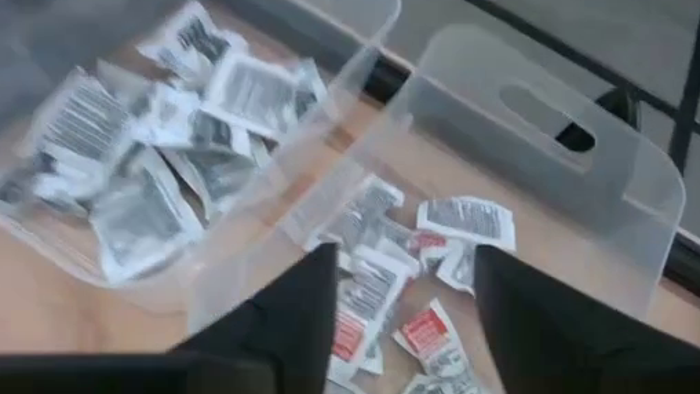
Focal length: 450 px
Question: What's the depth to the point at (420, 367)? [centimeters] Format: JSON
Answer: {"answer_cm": 21.5}

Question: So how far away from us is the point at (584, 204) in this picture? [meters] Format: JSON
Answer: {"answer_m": 0.259}

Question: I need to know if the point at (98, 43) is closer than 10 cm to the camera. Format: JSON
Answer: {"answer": false}

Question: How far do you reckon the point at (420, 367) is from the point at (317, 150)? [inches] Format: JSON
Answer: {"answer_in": 5.2}

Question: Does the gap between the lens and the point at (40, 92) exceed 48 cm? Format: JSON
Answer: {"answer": false}

